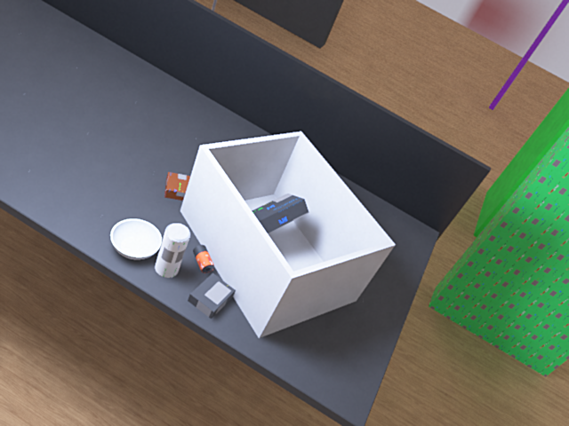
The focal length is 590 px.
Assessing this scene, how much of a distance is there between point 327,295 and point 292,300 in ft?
0.405

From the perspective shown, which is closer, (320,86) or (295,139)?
(295,139)

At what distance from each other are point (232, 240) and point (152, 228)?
0.678 ft

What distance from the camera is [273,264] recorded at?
1.201 metres

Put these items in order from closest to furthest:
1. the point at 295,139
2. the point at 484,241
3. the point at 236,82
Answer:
the point at 295,139, the point at 236,82, the point at 484,241

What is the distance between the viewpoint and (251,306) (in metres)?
1.303

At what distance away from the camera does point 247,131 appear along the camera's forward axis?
71.77 inches

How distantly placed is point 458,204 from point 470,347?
1.061 meters

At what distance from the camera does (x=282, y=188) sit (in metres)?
1.615

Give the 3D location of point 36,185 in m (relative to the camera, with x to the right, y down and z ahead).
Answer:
(-0.589, -0.067, 1.397)

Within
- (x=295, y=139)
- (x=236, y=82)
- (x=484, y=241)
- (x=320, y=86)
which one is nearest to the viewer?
(x=295, y=139)

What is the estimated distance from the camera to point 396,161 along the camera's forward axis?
1735mm

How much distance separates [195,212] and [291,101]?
0.537 metres

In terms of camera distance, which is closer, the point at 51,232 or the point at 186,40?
the point at 51,232

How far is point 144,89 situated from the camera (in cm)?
180.0

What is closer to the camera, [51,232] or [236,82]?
[51,232]

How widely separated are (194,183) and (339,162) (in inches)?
22.56

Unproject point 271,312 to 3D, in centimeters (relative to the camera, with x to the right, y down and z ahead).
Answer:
(-2.7, 21.1, 124.1)

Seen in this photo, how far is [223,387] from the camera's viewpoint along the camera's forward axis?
2022mm

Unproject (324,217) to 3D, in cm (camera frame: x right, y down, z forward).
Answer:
(10.1, 1.2, 149.6)

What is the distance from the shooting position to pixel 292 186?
1.575m

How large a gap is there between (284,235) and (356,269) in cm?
29.5

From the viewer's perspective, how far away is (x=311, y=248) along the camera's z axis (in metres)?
1.553
